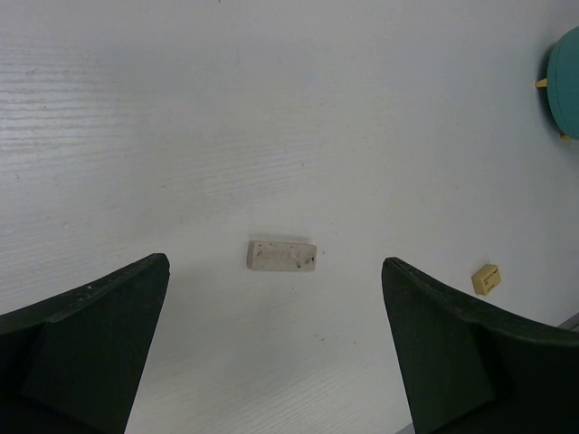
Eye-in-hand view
After turning this image a quarter turn counterclockwise, is the beige eraser at <281, 255> above or below the tan cube at <488, 278>? Answer: Below
Towing the beige eraser at <281, 255> and the tan cube at <488, 278> away from the lens together, is the beige eraser at <281, 255> the trailing one? Answer: Yes
Hit the tan cube at <488, 278> from its right side, as seen in the image: would it move toward the picture's middle? Answer: Yes
Assuming they are the same real size, which would fill less of this camera's frame, the beige eraser at <281, 255> or the tan cube at <488, 278>? Answer: The tan cube
